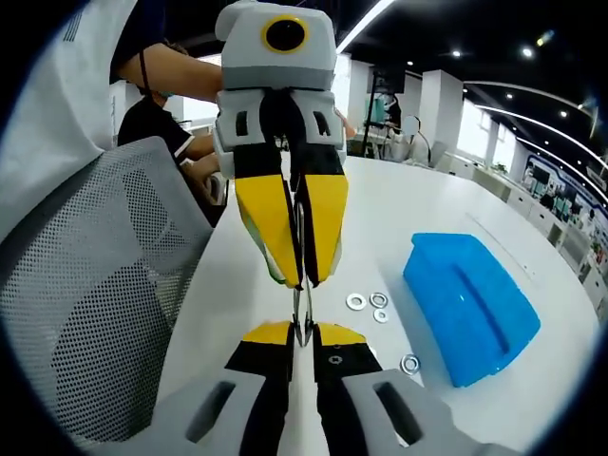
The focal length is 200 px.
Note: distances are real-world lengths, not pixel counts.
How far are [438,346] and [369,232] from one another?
192 millimetres

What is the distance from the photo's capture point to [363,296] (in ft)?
0.62

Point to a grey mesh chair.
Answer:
(104,285)

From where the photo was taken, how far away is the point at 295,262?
7.7 centimetres

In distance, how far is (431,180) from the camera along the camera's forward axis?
612 millimetres

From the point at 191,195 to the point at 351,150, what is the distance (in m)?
2.34

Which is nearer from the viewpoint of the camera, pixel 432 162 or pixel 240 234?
pixel 240 234

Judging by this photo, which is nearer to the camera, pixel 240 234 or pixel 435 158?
pixel 240 234

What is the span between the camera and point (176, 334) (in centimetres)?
13.1

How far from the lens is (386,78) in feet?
4.57

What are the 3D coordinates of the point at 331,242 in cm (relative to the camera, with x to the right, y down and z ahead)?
(1.0, 0.4, 8.1)

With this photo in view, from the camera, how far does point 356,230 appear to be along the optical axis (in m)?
0.29

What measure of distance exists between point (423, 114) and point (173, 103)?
5.46 m

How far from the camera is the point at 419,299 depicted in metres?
0.18

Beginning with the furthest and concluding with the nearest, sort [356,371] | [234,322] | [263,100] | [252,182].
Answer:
[234,322] > [263,100] > [252,182] > [356,371]

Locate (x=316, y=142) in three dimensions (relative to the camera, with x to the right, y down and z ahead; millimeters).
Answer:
(6, -47, 98)

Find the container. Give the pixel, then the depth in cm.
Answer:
(470,303), 17.1 cm

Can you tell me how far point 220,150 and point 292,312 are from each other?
0.14m

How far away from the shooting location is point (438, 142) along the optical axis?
1.94 metres
